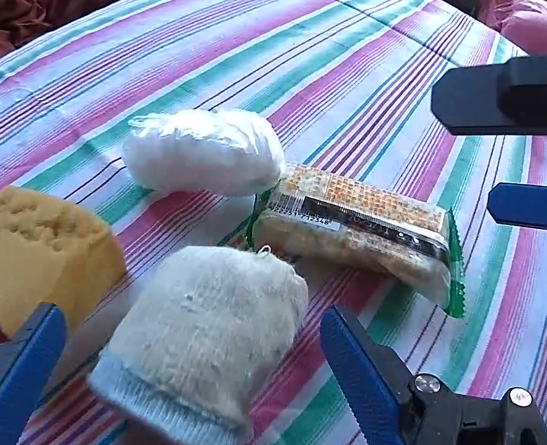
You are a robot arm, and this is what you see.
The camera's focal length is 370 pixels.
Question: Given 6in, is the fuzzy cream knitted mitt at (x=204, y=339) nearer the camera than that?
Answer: Yes

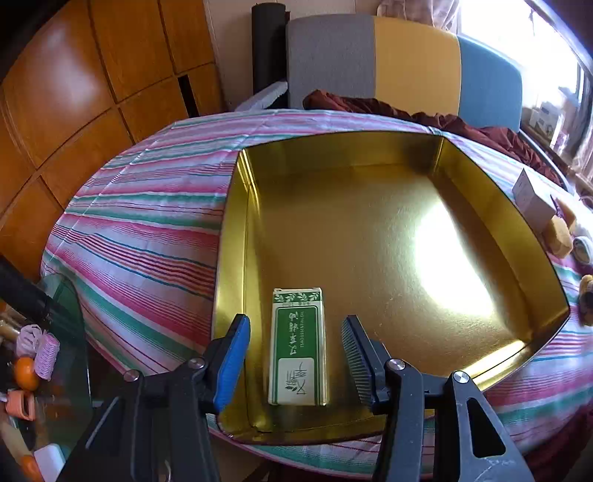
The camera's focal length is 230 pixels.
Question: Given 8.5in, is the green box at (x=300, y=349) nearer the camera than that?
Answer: Yes

